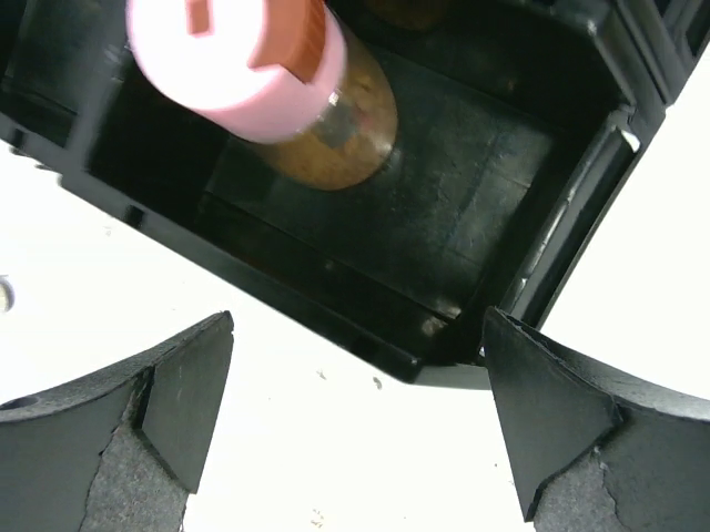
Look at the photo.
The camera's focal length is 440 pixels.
the bottle located at (274, 71) left/right of gripper: left
range to the bottle located at (274, 71) (m): 0.099
